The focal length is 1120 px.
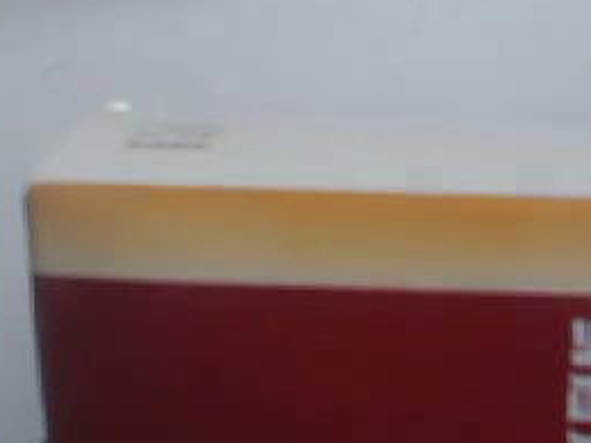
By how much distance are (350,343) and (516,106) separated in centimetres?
13.3

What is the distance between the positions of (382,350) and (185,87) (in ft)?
0.39

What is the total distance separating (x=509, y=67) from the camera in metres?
0.22

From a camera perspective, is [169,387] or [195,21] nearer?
[169,387]

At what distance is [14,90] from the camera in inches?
7.87

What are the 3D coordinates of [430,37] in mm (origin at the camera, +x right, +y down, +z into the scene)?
(26, -35, 212)

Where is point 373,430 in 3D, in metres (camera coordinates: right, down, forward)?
(0.007, 0.018, 0.097)

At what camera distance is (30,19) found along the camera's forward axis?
0.20 m

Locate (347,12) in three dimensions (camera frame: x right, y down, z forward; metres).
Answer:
(0.010, -0.039, 0.209)

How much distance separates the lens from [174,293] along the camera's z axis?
9.5cm

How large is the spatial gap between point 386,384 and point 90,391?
2.5 cm

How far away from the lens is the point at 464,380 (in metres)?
0.10

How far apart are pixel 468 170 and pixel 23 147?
4.73 inches

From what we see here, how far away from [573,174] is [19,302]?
131 millimetres

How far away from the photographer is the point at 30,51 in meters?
0.20

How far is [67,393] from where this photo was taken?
0.10 m

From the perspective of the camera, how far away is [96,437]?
98 millimetres

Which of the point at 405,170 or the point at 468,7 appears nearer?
the point at 405,170

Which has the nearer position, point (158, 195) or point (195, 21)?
point (158, 195)

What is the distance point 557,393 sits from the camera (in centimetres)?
9.5

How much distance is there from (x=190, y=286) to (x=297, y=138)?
0.066 ft
